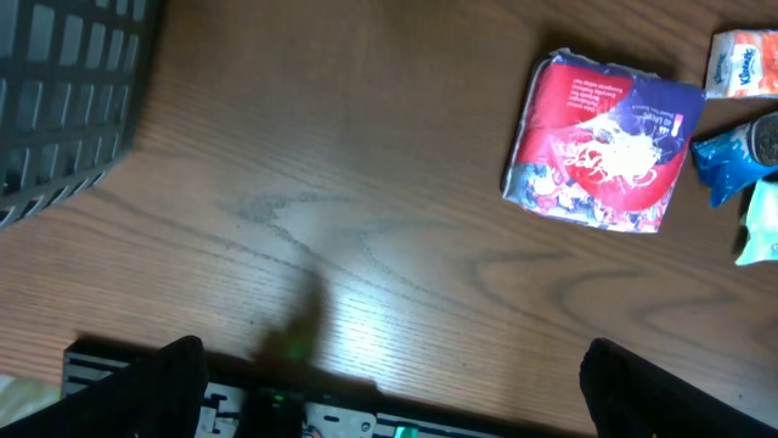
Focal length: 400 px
what's the side-to-side gap from the fingers to the orange-and-white packet at (744, 52)
[inches] Count right as positive. Answer: 11.3
Measured only along the gripper's pointing direction, how far away from the fingertips is the orange-and-white packet at (744, 52) in inches? Answer: 10.9
The orange-and-white packet at (744, 52) - up or down from the gripper axis in the wrist image? Answer: up
